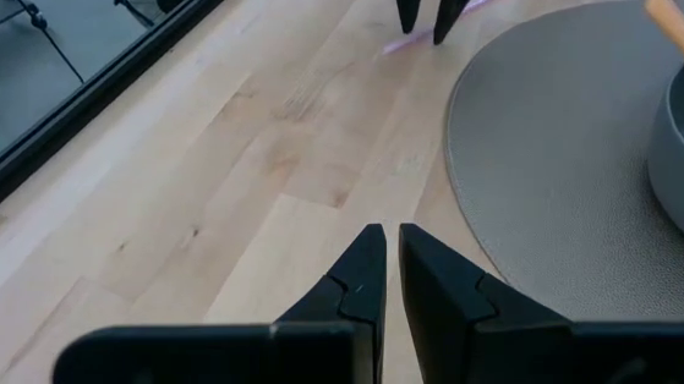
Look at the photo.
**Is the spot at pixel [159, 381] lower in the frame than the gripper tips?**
Yes.

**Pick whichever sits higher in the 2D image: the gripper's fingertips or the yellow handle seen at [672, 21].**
In the 2D image, the yellow handle seen at [672, 21] appears higher than the gripper's fingertips.

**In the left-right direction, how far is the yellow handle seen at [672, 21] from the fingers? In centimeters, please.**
Best guess: 17.5 centimetres right.

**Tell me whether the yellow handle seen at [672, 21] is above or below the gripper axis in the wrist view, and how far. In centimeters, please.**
Nudge it 5.8 centimetres up.

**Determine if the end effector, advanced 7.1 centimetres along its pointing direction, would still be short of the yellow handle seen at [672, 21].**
yes

